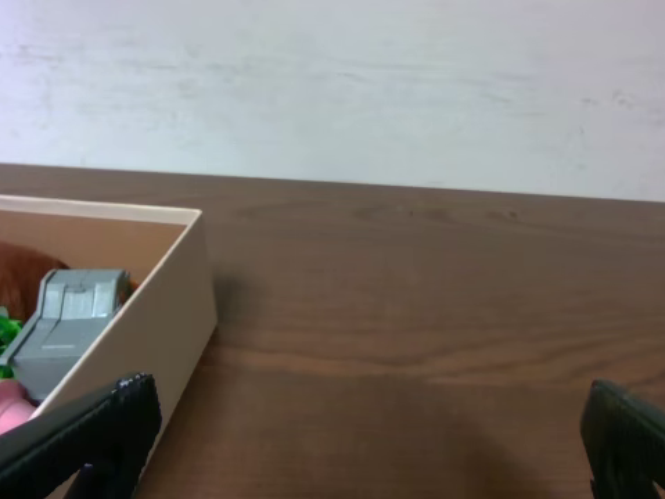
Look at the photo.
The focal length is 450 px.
[request] Determine whether the dark wooden table seen at <481, 333> is located at a distance greater than 30 inches from the camera.
[reply] No
[request] Depth reading at the grey plastic block seen at <64, 312> in inches? Digits only.
[reply] 10.9
[request] How far off is point <182, 388> from whoever took this picture in inches? Digits only.
[reply] 12.2
[request] Tell me the distance from the viewpoint to point <283, 404>. Give it in inches. Digits only.
[reply] 12.0
[request] Which one is deeper in the image, point <211, 223> or point <265, 368>?
[reply] point <211, 223>
[request] camera to point <399, 399> distance pls
Give it in inches. Digits only.
[reply] 12.1
[request] depth of point <543, 207>
Give it in inches. Digits only.
[reply] 22.7
[request] Need depth of point <125, 63> from the camera. Give it in inches. Digits only.
[reply] 22.1
